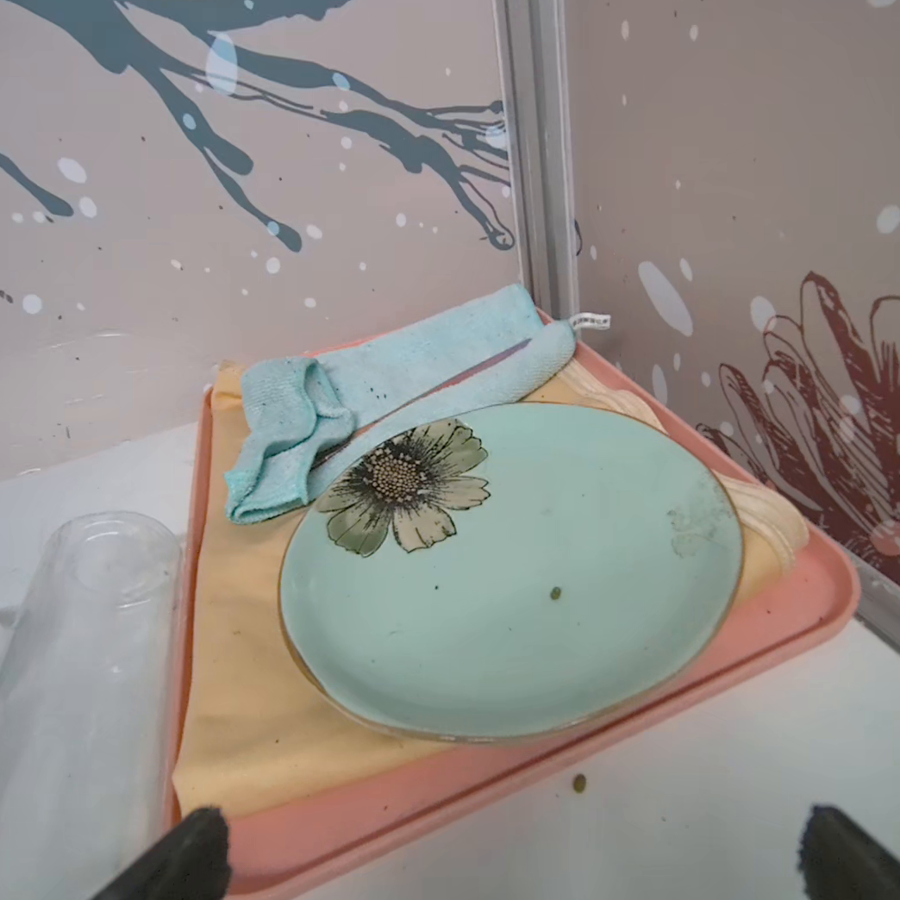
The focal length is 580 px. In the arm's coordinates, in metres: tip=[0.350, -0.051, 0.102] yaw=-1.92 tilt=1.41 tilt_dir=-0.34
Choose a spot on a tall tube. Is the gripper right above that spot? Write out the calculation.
Tall tube: at (63, 710)
Where the gripper would land: below the picture
Gap right in the picture: about -0.199 m
Gap up in the picture: about 0.103 m
Picture right, in the arm's axes = (cos(yaw), sin(yaw)) = (cos(-1.92), sin(-1.92)) = (-0.342, -0.940)
Picture up, in the arm's axes = (-sin(yaw), cos(yaw)) = (0.940, -0.342)
Move = gap right * picture right + gap up * picture up = -0.199 * (-0.342, -0.940) + 0.103 * (0.940, -0.342) = (0.165, 0.152) m
Goal = tip + move = (0.350, -0.051) + (0.165, 0.152) = (0.515, 0.101) m
Distance to move = sqrt(0.165^2 + 0.152^2) = 0.224 m
Lined up (within 0.02 m)? 0.224 >= 0.02, so no
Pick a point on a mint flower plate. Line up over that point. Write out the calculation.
Mint flower plate: at (509, 576)
Where the gripper would land: below the picture
Gap right in the picture: about -0.008 m
Gap up in the picture: about 0.144 m
Picture right, in the arm's axes = (cos(yaw), sin(yaw)) = (cos(-1.92), sin(-1.92)) = (-0.342, -0.940)
Picture up, in the arm's axes = (-sin(yaw), cos(yaw)) = (0.940, -0.342)
Move = gap right * picture right + gap up * picture up = -0.008 * (-0.342, -0.940) + 0.144 * (0.940, -0.342) = (0.138, -0.042) m
Goal = tip + move = (0.350, -0.051) + (0.138, -0.042) = (0.488, -0.093) m
Distance to move = sqrt(0.138^2 + (-0.042)^2) = 0.144 m
Already lined up (within 0.02 m)? 0.144 >= 0.02, so no
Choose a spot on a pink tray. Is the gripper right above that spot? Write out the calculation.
Pink tray: at (438, 803)
Where the gripper would land: below the picture
Gap right in the picture: about -0.033 m
Gap up in the picture: about 0.056 m
Picture right, in the arm's axes = (cos(yaw), sin(yaw)) = (cos(-1.92), sin(-1.92)) = (-0.342, -0.940)
Picture up, in the arm's axes = (-sin(yaw), cos(yaw)) = (0.940, -0.342)
Move = gap right * picture right + gap up * picture up = -0.033 * (-0.342, -0.940) + 0.056 * (0.940, -0.342) = (0.064, 0.012) m
Goal = tip + move = (0.350, -0.051) + (0.064, 0.012) = (0.414, -0.039) m
Distance to move = sqrt(0.064^2 + 0.012^2) = 0.065 m
Lined up (within 0.02 m)? 0.065 >= 0.02, so no
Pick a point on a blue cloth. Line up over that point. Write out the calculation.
Blue cloth: at (387, 386)
Where the gripper would land: below the picture
Gap right in the picture: about -0.094 m
Gap up in the picture: about 0.328 m
Picture right, in the arm's axes = (cos(yaw), sin(yaw)) = (cos(-1.92), sin(-1.92)) = (-0.342, -0.940)
Picture up, in the arm's axes = (-sin(yaw), cos(yaw)) = (0.940, -0.342)
Move = gap right * picture right + gap up * picture up = -0.094 * (-0.342, -0.940) + 0.328 * (0.940, -0.342) = (0.340, -0.024) m
Goal = tip + move = (0.350, -0.051) + (0.340, -0.024) = (0.690, -0.075) m
Distance to move = sqrt(0.340^2 + (-0.024)^2) = 0.341 m
Already lined up (within 0.02 m)? 0.341 >= 0.02, so no
